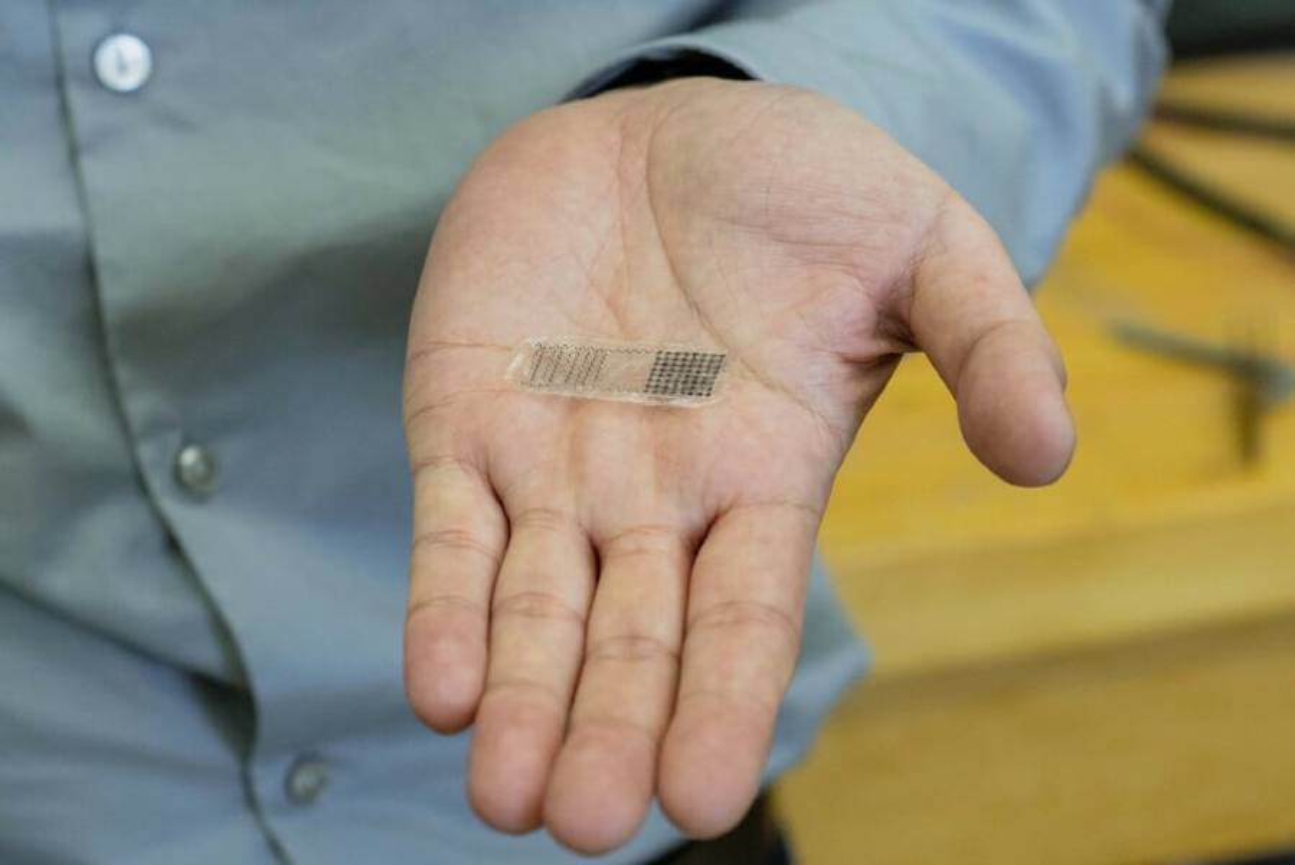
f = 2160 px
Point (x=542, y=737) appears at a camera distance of 349 mm.
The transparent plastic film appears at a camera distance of 417 mm.
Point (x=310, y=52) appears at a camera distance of 459 mm.
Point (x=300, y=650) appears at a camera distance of 447 mm.
